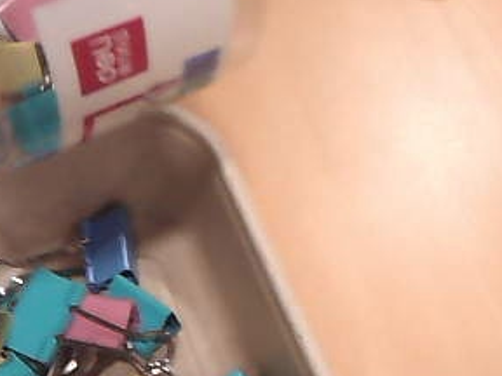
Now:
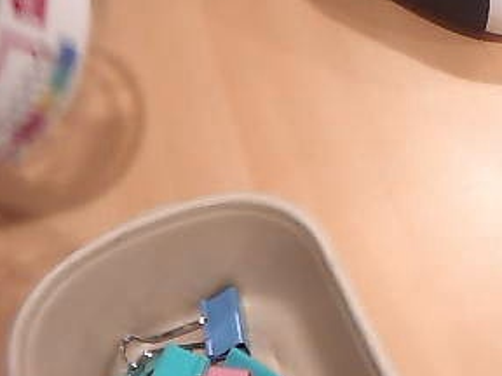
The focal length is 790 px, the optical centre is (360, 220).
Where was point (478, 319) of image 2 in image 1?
[395, 252]
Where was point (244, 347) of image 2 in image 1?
[131, 275]
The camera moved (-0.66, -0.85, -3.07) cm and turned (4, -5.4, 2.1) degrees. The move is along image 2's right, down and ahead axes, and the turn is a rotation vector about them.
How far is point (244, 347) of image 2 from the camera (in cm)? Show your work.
In image 1: (131, 275)
Lens distortion: small
With the camera's turn undone = (131, 275) rotated by (-4, 5.4, -2.1) degrees = (212, 336)
Shift in x = 212 − 244 = -32 px
Pixels from centre = 212 − 360 = -148 px
Depth = (focal length × move right − pixels from centre × move ahead) / shift = (790 × (-0.66) − (-148) × (-3.07)) / (-32) = (-521.4 − 454.36) / (-32) = -975.76 / (-32) = 30.5 cm
